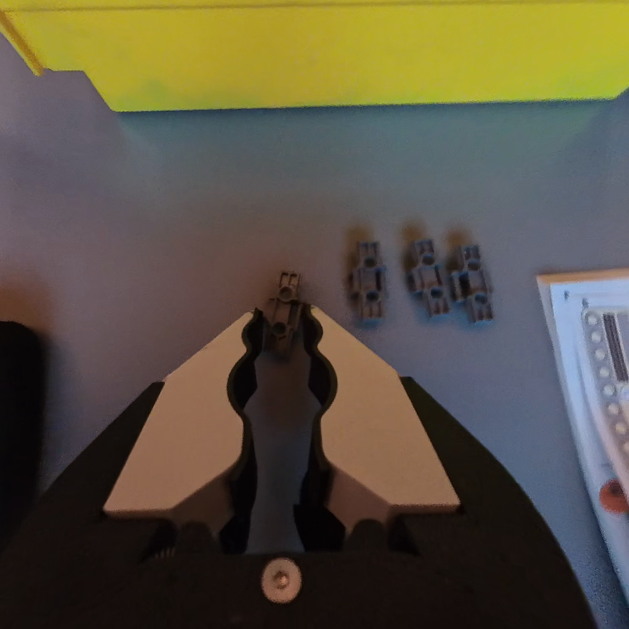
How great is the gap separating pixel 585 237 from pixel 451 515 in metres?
0.18

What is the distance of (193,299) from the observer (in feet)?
0.51

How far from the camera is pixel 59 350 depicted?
5.58 inches

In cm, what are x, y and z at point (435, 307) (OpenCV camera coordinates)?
(5.4, -0.2, 16.1)

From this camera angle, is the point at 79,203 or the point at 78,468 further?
the point at 79,203

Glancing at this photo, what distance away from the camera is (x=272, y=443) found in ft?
0.47

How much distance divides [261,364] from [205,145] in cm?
11.5

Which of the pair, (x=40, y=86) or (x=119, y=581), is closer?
(x=119, y=581)

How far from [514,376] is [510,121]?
0.442 feet

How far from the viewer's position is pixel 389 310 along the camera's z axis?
165 mm

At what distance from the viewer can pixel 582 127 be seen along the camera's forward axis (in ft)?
0.67

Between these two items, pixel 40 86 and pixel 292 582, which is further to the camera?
pixel 40 86

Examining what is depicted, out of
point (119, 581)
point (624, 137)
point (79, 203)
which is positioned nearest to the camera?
point (119, 581)

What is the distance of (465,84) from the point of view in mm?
184

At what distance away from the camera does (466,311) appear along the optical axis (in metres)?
0.17

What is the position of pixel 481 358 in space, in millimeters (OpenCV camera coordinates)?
(76, 21, 164)

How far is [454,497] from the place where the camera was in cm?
6.5

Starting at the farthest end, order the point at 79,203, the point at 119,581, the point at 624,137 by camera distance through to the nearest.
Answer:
the point at 624,137, the point at 79,203, the point at 119,581

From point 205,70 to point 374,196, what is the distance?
94 millimetres

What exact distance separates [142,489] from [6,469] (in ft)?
0.34

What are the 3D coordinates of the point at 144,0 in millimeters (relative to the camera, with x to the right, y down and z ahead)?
(-61, -109, 126)

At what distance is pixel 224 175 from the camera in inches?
6.81

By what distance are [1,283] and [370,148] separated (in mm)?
189
